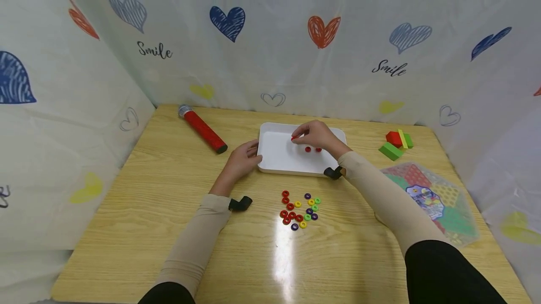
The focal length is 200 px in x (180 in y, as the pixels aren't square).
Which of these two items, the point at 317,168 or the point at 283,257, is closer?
the point at 283,257

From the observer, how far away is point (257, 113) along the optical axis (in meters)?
0.719

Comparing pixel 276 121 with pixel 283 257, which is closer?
pixel 283 257

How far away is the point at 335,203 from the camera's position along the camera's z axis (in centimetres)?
52.6

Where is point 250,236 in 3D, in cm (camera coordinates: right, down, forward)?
(-5.1, 21.9, 46.0)

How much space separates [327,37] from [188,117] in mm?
458

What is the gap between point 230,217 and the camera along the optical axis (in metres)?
0.478

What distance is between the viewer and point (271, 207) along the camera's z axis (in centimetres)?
50.2

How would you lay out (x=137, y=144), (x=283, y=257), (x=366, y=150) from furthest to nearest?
(x=366, y=150), (x=137, y=144), (x=283, y=257)

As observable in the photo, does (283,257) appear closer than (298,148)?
Yes

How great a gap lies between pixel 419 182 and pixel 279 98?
50.5 cm

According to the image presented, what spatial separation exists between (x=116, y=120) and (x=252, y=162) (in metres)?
0.365

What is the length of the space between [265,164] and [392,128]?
0.505 metres

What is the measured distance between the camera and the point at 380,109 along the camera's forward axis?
0.680 m

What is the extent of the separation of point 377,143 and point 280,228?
1.503 feet

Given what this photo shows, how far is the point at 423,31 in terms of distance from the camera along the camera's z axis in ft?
1.420

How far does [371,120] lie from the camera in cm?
73.4

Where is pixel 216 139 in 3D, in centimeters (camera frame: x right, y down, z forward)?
(-16.5, -4.1, 58.2)

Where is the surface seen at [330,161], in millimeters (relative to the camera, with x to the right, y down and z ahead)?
(182, 31, 617)

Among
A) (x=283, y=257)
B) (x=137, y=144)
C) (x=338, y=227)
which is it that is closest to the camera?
(x=283, y=257)

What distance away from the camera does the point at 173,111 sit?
666 millimetres

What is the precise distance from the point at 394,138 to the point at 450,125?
20.2 centimetres

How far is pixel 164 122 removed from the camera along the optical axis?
0.635 meters
